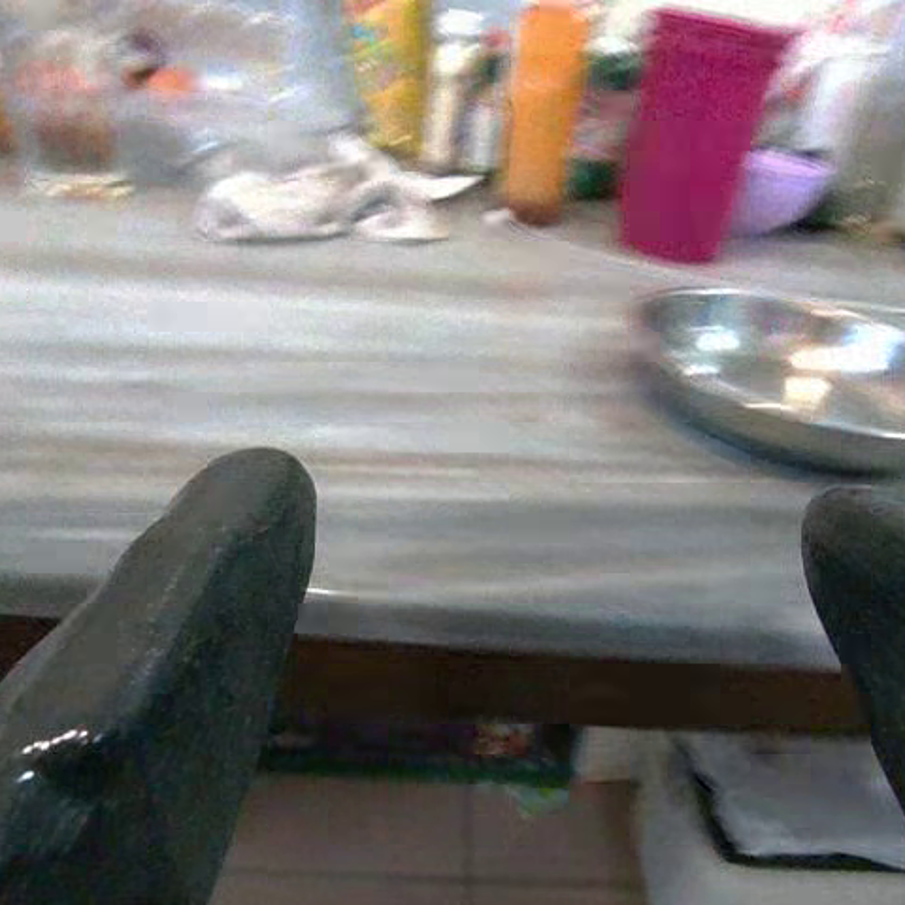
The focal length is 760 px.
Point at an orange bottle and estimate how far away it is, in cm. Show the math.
Position in the image: (553, 32)
Endpoints: (509, 105), (576, 116)
Apparent span = √((576 − 509)² + (116 − 105)²) = 68 px
Actual span ≈ 4.7 cm
Distance = focal length × actual span / apparent span = 760 × 4.7 / 68 = 52.5 cm
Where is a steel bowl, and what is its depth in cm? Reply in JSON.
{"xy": [813, 385], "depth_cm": 34.3}
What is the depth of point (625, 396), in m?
0.327
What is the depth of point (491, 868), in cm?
88.1
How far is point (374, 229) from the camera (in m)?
0.504
